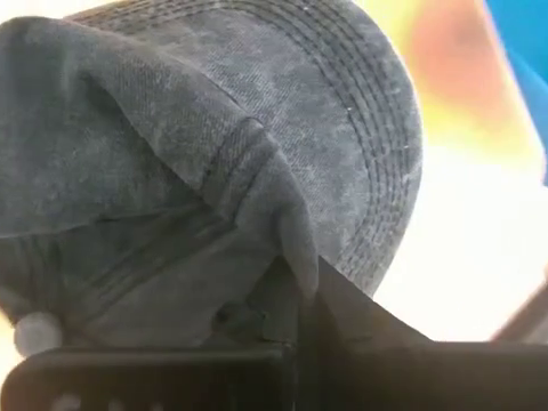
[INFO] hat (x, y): (185, 150)
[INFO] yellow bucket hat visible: Nope
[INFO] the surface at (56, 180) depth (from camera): 9.8 centimetres
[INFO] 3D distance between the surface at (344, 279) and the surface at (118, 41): 8.2 centimetres
